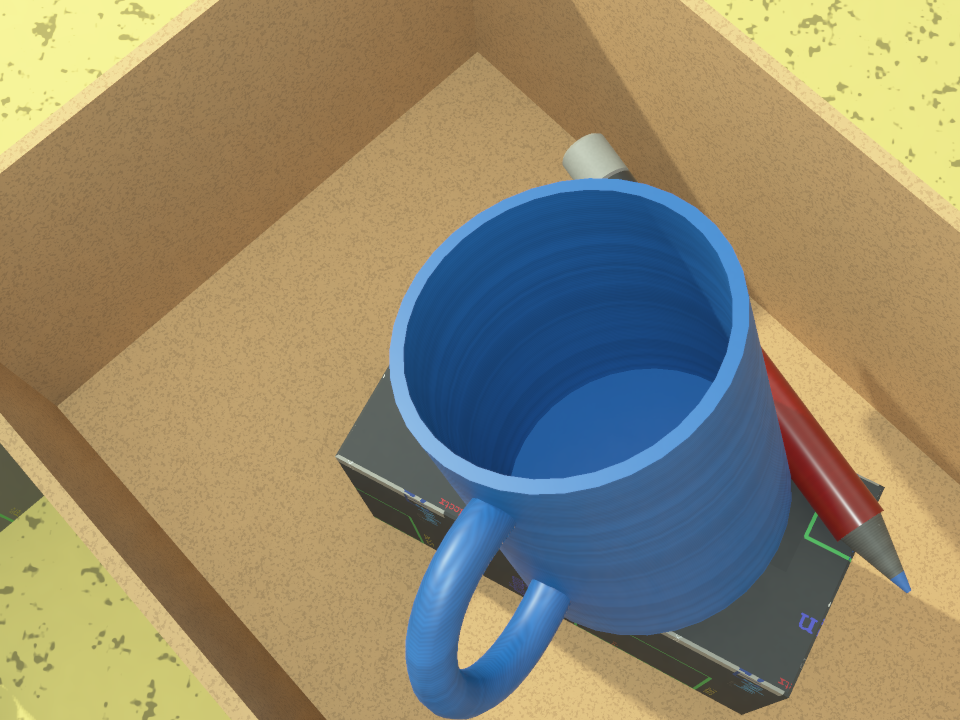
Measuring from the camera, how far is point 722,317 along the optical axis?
26.9 centimetres

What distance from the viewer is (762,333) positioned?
411mm

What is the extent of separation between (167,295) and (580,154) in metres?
0.158

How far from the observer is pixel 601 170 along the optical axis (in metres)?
0.331

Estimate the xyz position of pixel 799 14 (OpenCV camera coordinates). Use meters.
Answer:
(0.115, -0.125, 0.453)

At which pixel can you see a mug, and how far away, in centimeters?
[576, 386], 31.9 centimeters

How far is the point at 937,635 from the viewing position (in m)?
0.378

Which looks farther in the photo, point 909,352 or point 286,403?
point 286,403

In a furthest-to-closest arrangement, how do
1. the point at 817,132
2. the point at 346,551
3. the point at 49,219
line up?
the point at 346,551, the point at 49,219, the point at 817,132

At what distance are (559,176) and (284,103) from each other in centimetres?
10.2

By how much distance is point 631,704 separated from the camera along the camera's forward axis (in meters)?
0.376

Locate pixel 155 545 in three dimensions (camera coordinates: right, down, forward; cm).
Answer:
(-9.1, 5.2, 35.0)

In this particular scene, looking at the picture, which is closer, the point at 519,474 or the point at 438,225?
the point at 519,474

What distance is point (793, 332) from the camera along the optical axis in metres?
0.409

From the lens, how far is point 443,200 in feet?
1.420

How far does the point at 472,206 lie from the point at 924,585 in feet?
0.625

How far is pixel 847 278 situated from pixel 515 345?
114mm

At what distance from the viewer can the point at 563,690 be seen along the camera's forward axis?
37.8 cm
